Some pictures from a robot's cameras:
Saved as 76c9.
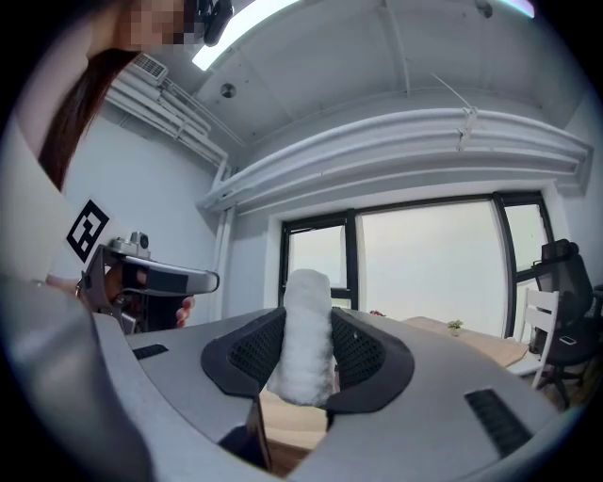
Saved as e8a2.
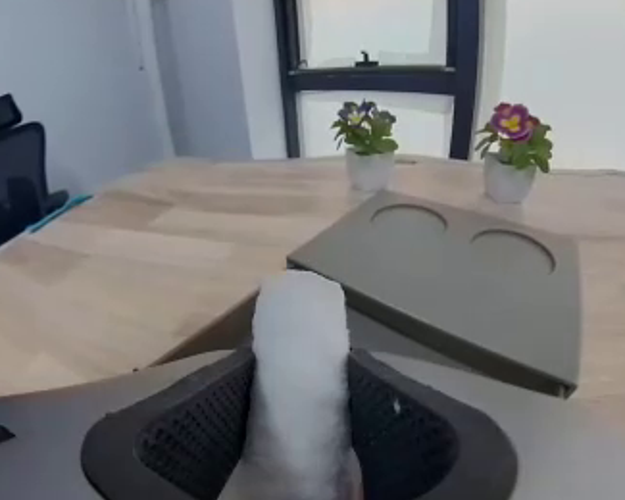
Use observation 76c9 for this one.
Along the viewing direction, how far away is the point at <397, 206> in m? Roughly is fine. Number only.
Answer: 1.3
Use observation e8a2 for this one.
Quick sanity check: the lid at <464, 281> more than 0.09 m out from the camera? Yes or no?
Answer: yes
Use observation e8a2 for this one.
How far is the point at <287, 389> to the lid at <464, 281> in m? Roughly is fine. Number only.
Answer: 0.2
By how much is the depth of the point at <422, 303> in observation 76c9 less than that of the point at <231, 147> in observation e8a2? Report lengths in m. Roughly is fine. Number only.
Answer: 0.4
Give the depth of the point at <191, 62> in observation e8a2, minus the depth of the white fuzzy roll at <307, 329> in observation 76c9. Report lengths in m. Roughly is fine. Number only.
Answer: 1.3
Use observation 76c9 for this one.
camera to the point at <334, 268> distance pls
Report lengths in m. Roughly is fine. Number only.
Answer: 1.5
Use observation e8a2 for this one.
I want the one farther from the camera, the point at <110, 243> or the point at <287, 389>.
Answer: point at <110, 243>
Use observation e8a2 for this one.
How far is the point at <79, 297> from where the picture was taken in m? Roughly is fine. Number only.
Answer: 0.3
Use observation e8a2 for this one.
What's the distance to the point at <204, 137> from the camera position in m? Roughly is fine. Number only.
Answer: 1.6
